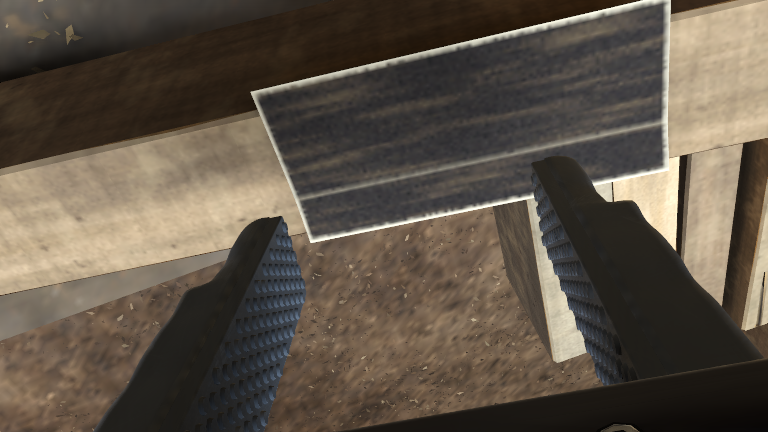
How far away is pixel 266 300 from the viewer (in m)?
0.155

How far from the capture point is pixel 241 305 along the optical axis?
141 millimetres

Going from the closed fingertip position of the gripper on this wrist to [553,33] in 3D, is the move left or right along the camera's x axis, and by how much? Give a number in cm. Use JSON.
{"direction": "right", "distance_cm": 4.1}

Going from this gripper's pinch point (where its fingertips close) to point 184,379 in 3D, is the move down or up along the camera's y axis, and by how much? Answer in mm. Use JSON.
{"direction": "down", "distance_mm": 23}

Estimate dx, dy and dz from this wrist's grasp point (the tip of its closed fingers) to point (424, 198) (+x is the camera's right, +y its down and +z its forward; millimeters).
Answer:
(6, -10, 56)

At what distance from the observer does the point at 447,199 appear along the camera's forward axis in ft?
0.793

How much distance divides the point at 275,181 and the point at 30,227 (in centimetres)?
8.9

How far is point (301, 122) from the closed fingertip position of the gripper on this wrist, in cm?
6.0

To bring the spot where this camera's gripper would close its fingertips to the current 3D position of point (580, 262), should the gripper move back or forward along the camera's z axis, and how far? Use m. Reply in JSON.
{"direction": "back", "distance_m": 0.062}

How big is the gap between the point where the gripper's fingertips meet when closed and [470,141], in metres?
0.055

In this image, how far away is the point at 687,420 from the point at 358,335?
150.4 cm

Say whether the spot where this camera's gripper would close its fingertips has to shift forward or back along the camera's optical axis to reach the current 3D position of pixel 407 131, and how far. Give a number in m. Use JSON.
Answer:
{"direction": "forward", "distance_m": 0.040}

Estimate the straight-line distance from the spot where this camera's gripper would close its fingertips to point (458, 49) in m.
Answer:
0.059

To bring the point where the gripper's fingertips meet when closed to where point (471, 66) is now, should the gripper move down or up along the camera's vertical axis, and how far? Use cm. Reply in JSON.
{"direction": "up", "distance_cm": 4.9}

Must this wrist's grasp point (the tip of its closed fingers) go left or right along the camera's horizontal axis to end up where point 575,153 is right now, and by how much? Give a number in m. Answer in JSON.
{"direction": "right", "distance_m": 0.055}

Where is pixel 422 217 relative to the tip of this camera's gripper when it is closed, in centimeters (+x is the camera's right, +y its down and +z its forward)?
(0.6, -0.3, 6.0)

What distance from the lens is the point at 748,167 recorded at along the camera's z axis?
1.360 feet

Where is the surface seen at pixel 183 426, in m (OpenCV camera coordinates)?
(-0.030, 0.032, 0.106)

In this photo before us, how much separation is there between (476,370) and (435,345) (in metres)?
0.157

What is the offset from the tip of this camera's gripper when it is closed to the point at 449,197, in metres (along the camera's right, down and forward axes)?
(0.015, -0.010, 0.056)
